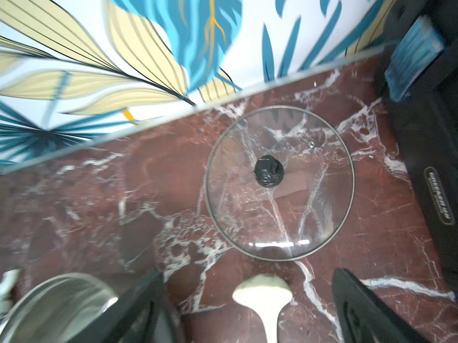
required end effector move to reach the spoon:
right 21 millimeters, down 163 millimeters, forward 96 millimeters
